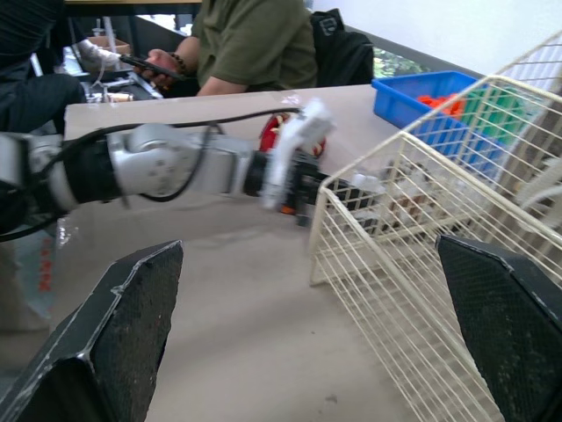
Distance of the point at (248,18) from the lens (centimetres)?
About 81.8 centimetres.
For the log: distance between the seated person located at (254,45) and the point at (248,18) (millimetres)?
Around 62 millimetres.
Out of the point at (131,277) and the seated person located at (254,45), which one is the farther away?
That would be the seated person located at (254,45).
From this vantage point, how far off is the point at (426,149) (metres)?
I'd estimate 0.229 metres.
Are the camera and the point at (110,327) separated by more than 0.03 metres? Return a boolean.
true
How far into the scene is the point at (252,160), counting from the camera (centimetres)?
33.2 centimetres.
